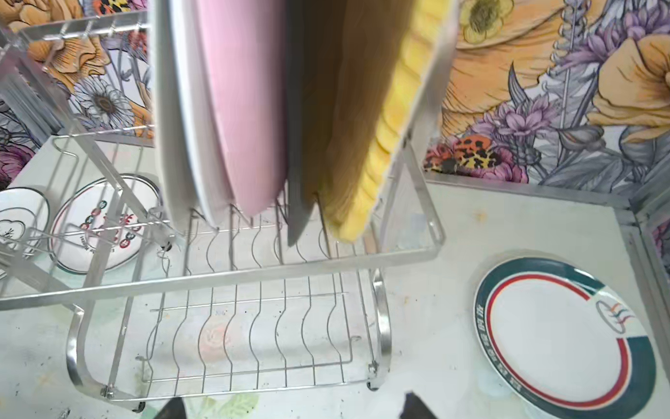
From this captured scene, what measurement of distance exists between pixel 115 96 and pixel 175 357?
0.495 metres

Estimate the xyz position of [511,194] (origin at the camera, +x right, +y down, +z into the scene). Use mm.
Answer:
(296, -21, 605)

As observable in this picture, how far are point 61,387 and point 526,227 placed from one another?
0.721 metres

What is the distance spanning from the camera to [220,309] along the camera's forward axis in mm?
458

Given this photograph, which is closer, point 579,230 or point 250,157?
point 250,157

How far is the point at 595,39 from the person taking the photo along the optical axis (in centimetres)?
45.5

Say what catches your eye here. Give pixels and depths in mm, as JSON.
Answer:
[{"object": "teal-rimmed round plate", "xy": [562, 338], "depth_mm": 467}]

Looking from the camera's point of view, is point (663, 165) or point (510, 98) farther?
point (663, 165)

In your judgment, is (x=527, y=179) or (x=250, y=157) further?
(x=527, y=179)

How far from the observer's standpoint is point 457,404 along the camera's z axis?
41.5 cm

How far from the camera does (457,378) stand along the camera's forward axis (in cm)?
43.1

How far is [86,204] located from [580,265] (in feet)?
2.702

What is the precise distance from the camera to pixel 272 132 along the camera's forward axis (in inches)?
4.98

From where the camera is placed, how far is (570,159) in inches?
23.48

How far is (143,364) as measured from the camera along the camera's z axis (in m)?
0.410

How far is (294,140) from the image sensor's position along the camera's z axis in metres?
0.129

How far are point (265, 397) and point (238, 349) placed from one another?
69 mm

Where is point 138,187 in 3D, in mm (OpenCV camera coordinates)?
(-376, -38, 577)
